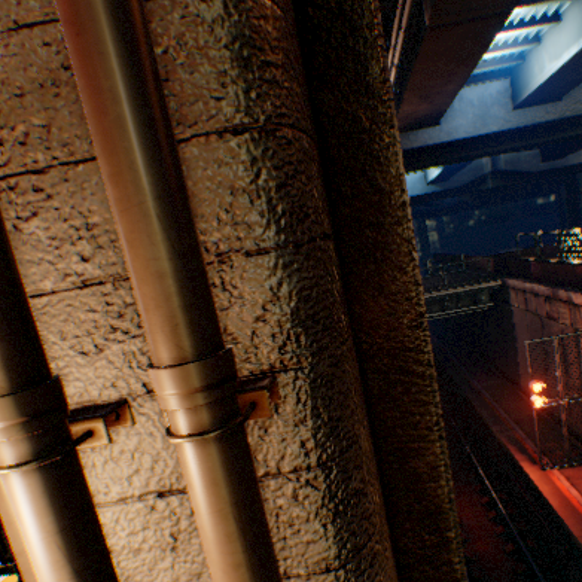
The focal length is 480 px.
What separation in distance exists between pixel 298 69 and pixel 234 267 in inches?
33.1

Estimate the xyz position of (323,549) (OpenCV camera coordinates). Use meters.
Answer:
(0.13, 0.99, 1.71)

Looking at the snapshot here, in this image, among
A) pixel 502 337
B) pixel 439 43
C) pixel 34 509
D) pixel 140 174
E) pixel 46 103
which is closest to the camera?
pixel 140 174

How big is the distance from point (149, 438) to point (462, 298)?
89.1ft

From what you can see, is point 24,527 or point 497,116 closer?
point 24,527

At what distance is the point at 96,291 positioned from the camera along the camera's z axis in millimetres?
1726

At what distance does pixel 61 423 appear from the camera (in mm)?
1481

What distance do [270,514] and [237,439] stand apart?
54 centimetres

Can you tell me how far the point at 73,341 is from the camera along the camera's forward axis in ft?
5.76

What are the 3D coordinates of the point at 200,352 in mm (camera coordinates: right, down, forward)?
(-238, 174, 1321)

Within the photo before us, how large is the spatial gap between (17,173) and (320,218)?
1.01 metres

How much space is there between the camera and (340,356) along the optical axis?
5.95ft

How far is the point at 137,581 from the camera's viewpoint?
1812mm

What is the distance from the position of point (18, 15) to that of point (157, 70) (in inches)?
25.4

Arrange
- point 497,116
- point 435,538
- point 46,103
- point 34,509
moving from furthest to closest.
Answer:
point 497,116, point 435,538, point 46,103, point 34,509

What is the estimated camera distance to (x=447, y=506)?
241cm

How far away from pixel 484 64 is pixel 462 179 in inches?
1119

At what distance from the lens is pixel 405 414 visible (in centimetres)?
241

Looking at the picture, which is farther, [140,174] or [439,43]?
[439,43]

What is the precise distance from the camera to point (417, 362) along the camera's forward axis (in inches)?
93.5

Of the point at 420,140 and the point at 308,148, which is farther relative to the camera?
the point at 420,140

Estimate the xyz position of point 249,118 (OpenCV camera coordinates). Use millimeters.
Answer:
(-119, -539, 1626)

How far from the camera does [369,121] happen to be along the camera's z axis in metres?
2.32
